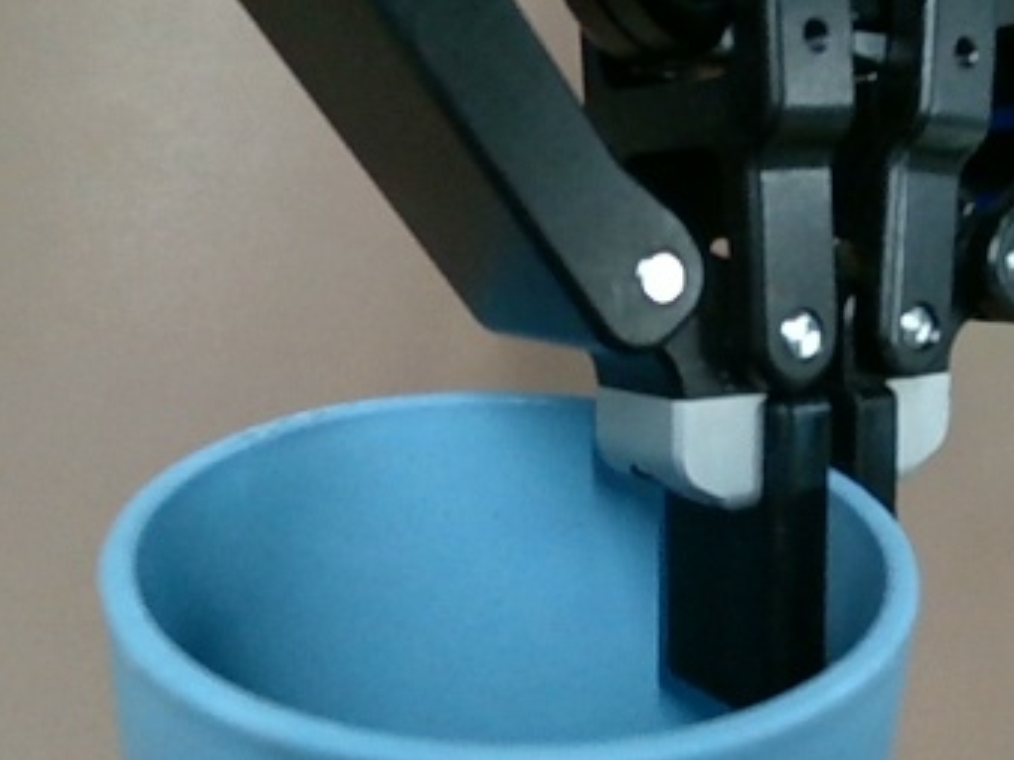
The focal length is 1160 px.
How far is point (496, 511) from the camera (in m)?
0.162
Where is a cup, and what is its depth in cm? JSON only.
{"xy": [508, 722], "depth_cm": 16.7}
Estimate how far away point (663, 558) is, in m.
0.158
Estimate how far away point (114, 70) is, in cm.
64.0
